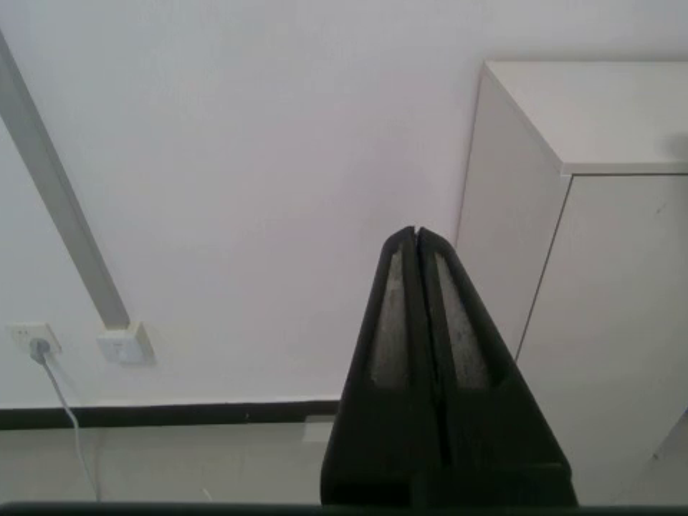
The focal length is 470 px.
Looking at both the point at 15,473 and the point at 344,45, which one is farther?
the point at 15,473

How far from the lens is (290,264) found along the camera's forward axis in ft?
2.601

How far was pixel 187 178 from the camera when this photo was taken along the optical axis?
69.4 centimetres

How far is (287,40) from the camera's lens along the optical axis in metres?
0.578

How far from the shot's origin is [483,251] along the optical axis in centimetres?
59.1

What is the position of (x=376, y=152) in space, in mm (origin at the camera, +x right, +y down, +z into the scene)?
(47, -150, 665)

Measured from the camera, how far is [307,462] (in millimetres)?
999

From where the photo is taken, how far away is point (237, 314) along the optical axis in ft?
2.853

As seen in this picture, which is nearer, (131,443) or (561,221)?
(561,221)

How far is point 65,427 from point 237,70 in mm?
917

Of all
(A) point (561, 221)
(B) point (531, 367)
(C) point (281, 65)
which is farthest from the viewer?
(C) point (281, 65)

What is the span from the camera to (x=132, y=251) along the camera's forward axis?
0.780 metres

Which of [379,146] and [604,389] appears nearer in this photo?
[604,389]

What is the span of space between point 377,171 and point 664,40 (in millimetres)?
406

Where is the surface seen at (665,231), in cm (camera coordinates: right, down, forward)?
(27.1, -2.3, 37.3)

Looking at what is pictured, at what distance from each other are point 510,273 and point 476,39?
0.299 meters

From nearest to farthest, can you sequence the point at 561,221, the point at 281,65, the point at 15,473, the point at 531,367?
the point at 561,221 < the point at 531,367 < the point at 281,65 < the point at 15,473

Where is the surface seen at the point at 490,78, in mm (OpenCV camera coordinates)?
(174, -213, 543)

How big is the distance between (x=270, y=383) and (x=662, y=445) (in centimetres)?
78.3

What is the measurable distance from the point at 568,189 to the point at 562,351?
0.188 meters

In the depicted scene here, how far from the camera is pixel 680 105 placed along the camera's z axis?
0.439 meters

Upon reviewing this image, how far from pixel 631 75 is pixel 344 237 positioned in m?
0.444

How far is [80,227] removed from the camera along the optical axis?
0.740m
